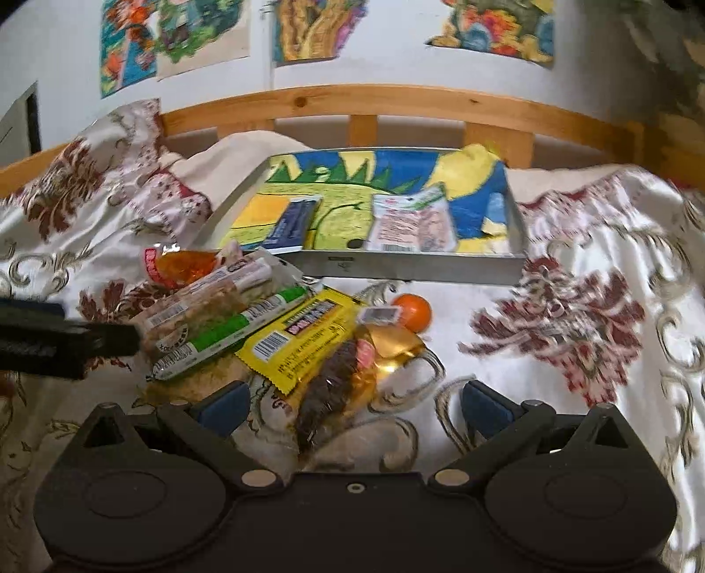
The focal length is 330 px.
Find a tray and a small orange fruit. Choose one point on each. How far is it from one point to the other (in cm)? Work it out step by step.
Tray: pixel (444, 267), depth ≈ 27.5 cm
Small orange fruit: pixel (417, 313), depth ≈ 23.9 cm
Offset across the image ≈ 4.8 cm
Depth offset = 27.5 - 23.9 = 3.6 cm
Straight-line distance = sqrt(offset across the image^2 + depth offset^2) = sqrt(4.8^2 + 3.6^2) = 6.0 cm
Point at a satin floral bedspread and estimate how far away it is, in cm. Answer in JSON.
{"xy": [603, 317], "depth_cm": 19.8}
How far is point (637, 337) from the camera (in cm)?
17.2
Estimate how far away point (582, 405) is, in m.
0.149
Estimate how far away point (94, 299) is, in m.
0.262
